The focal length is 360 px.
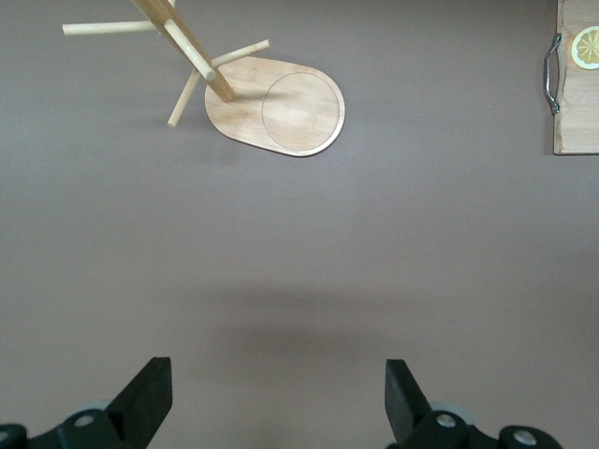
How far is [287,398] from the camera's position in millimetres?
592

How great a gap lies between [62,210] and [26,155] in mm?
104

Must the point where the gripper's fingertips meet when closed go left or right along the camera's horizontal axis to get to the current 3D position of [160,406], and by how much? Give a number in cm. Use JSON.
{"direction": "left", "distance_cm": 4.5}

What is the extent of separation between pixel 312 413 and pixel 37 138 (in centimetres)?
63.2

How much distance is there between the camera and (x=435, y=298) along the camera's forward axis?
0.575m

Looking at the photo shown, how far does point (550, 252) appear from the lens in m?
0.564

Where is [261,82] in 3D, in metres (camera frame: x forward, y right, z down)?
(0.558, -0.063, -0.225)

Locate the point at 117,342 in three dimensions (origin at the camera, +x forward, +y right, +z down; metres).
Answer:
(0.597, -0.307, 0.189)

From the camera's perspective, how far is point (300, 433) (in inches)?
23.42

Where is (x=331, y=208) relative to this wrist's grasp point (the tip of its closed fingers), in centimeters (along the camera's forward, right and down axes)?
(40.8, 5.6, -9.4)

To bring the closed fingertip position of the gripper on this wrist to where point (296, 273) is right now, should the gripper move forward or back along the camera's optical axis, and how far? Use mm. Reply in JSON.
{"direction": "forward", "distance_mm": 415}

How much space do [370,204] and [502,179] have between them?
20.8 cm

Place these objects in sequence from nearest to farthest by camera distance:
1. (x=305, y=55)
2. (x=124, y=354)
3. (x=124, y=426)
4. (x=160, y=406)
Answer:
(x=124, y=426) → (x=160, y=406) → (x=305, y=55) → (x=124, y=354)

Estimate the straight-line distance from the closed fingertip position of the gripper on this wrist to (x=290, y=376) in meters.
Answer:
0.462

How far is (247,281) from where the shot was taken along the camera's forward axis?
0.583 meters

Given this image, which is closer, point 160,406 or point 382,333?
point 160,406

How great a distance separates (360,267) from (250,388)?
0.269 m

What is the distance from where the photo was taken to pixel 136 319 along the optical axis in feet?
1.946

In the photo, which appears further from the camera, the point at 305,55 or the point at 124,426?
the point at 305,55

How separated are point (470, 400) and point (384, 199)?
35.5 cm

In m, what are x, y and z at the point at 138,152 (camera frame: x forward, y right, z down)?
(0.578, -0.263, -0.121)

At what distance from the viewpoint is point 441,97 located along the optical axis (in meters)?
0.556

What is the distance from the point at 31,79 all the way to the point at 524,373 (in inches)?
36.26

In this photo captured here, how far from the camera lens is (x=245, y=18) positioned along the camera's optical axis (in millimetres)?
560

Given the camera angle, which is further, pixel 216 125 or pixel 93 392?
pixel 93 392

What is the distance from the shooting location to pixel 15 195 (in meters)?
0.588

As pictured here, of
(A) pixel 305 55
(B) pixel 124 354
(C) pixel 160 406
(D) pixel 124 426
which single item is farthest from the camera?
(B) pixel 124 354
